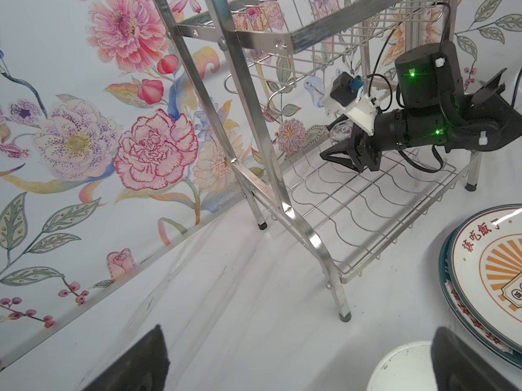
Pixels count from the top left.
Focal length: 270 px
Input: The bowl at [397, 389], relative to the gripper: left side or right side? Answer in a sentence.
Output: Compared with the jaws, the bowl at [397, 389] is off to the right.
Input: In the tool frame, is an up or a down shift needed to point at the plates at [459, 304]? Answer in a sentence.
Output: In gripper coordinates, the vertical direction toward the plates at [459, 304] is down.
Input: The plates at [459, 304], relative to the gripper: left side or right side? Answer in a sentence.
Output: Compared with the jaws, the plates at [459, 304] are off to the right.
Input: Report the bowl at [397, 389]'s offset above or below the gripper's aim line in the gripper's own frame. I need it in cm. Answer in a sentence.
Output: To line the gripper up with the bowl at [397, 389] in its own frame, it must move 17.0 cm down.
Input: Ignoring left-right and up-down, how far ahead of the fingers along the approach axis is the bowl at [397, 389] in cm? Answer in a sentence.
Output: The forward offset of the bowl at [397, 389] from the gripper's fingertips along the tool axis is 7.9 cm.
